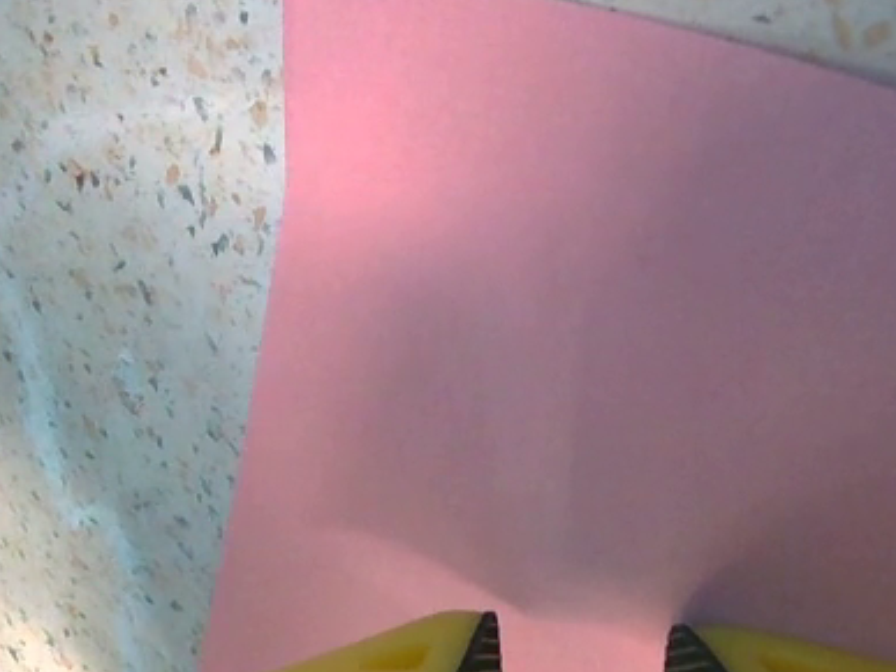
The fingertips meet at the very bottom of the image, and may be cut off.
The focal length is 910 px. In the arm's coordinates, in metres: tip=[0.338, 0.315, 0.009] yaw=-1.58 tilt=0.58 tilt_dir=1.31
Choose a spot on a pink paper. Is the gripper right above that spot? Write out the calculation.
Pink paper: at (661, 320)
Going straight down, the gripper lands at: (616, 635)
Gap right in the image ≈ 0.005 m
Gap up in the image ≈ 0.036 m
Image right, in the arm's axes = (cos(yaw), sin(yaw)) = (cos(-1.58), sin(-1.58)) = (-0.009, -1.000)
Image up, in the arm's axes = (-sin(yaw), cos(yaw)) = (1.000, -0.009)
Move = gap right × image right + gap up × image up = 0.005 × (-0.009, -1.000) + 0.036 × (1.000, -0.009) = (0.036, -0.005) m
Target = tip + move = (0.338, 0.315) + (0.036, -0.005) = (0.374, 0.310) m
Distance to move = √(0.036² + (-0.005)²) = 0.036 m
Lined up (within 0.02 m)? 0.036 ≥ 0.02, so no
